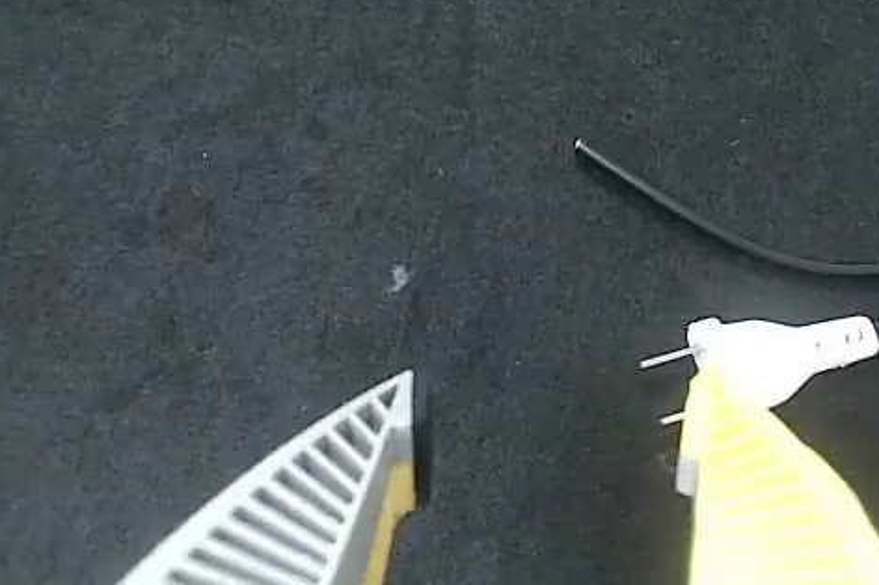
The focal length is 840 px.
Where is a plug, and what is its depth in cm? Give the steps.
Position in the image: (766, 351)
Edges: (783, 325), (785, 401)
Span in the image = √((785 − 783)² + (401 − 325)²) = 76 px
Physical span ≈ 1.6 cm
Depth = focal length × physical span ÷ span in the image = 840 × 1.6 ÷ 76 = 17.7 cm
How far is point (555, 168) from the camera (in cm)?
20.1
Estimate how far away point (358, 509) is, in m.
0.10
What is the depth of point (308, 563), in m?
0.09
